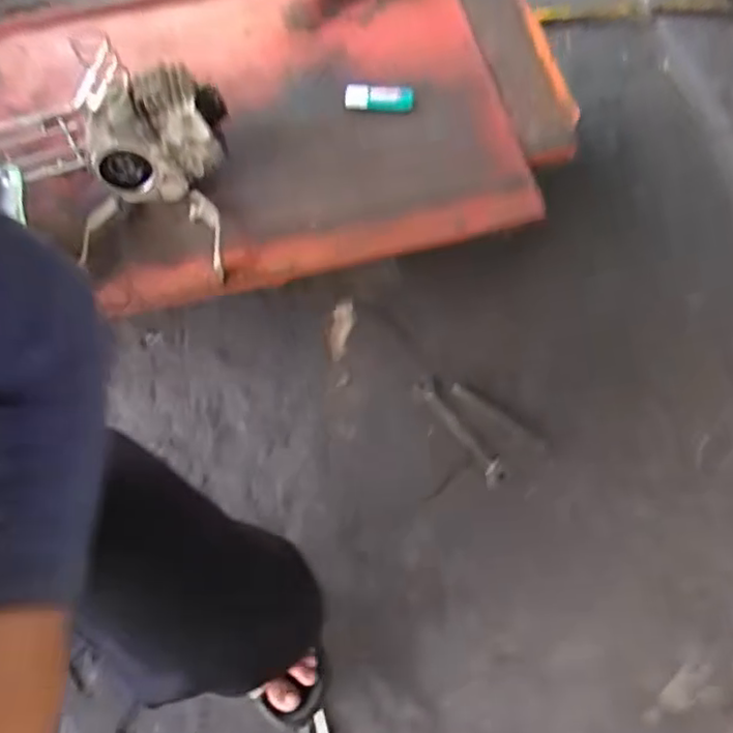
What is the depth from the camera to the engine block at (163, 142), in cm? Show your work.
Edge pixels: (85, 146), (223, 146)
Real size parallel to the image plane ≈ 19.9 cm
Apparent size = 223 − 85 = 138 px
Focal length ≈ 660 px
Distance from the camera = focal length × real size / apparent size = 660 × 19.9 / 138 = 95.2 cm
